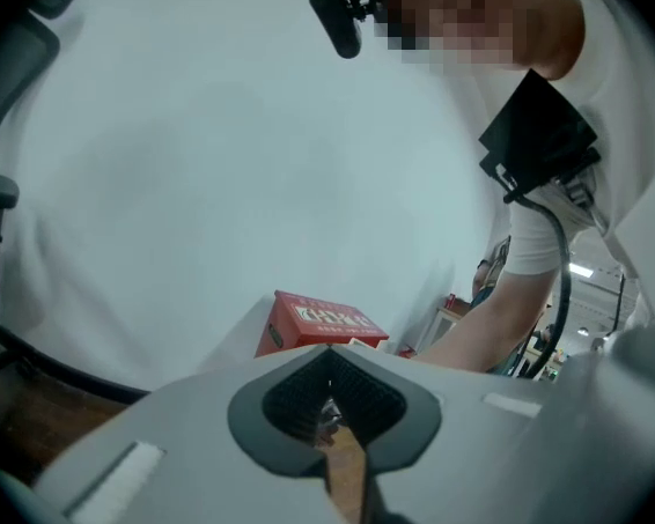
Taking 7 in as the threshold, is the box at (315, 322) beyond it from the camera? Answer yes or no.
Yes
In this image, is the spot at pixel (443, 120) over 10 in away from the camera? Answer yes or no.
Yes
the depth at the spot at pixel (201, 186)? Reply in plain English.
It's roughly 13.6 in from the lens.
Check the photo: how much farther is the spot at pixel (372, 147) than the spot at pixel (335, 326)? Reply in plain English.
I'd say 5.7 in.
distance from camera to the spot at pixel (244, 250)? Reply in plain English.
Roughly 16.7 in from the viewpoint.
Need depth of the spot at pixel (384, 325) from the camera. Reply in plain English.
31.9 in from the camera.
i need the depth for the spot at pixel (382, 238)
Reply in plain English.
Depth: 25.6 in.
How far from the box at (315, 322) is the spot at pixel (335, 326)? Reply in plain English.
About 2.2 in.
